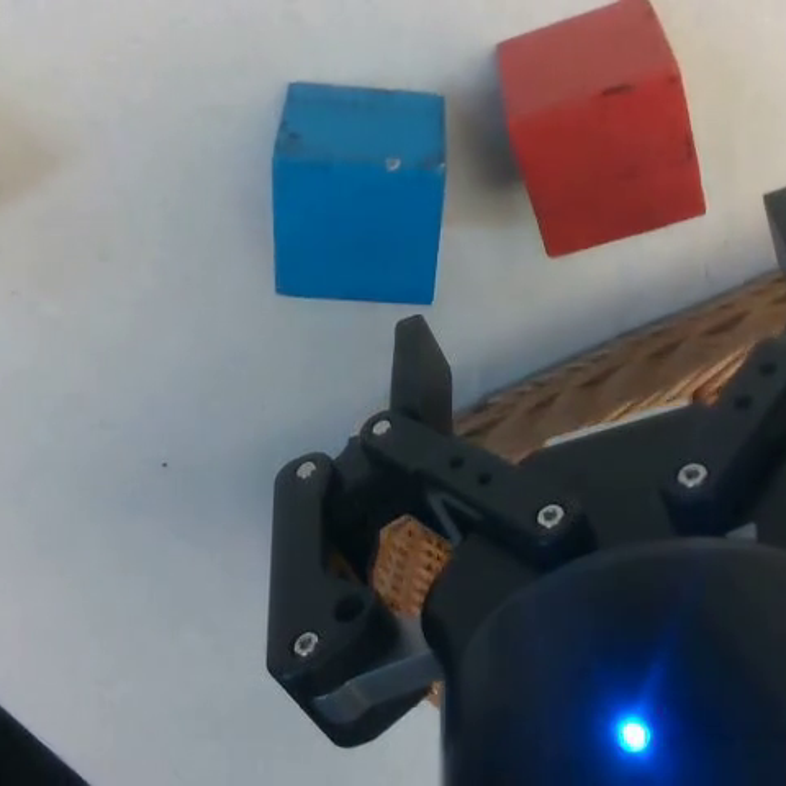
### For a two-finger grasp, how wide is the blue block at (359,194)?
around 0.049 meters

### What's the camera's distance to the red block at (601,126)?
around 0.274 meters

